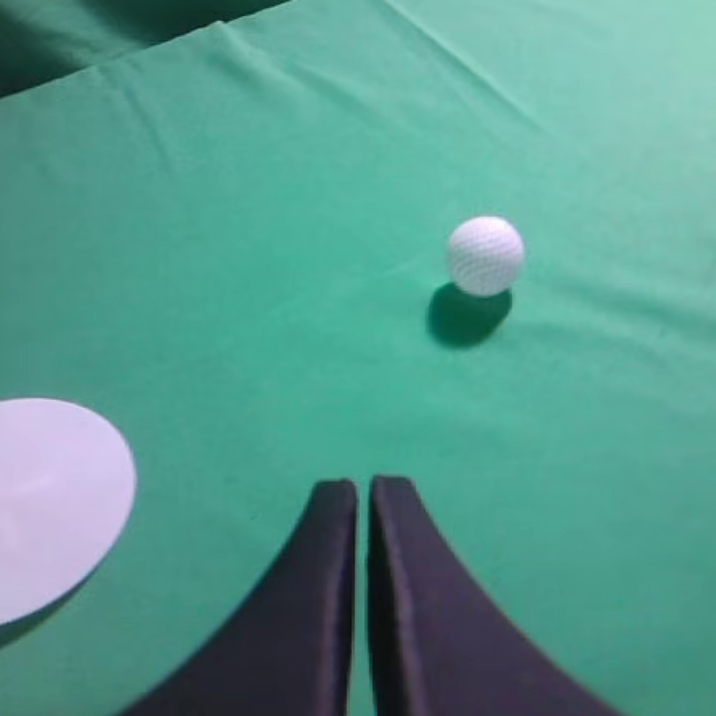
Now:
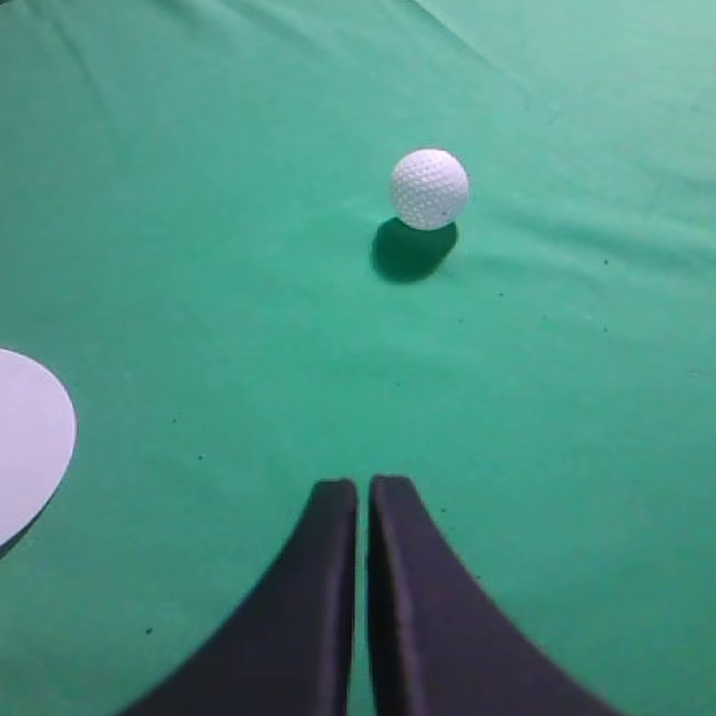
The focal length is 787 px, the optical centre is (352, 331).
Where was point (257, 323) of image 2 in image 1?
[312, 384]
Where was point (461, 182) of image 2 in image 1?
[517, 249]
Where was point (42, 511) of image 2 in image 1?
[98, 564]
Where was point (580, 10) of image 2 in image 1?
[635, 82]
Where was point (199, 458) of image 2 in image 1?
[252, 517]
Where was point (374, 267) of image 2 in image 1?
[428, 331]
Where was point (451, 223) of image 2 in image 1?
[507, 290]
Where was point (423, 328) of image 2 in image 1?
[476, 394]
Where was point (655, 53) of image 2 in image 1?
[712, 126]
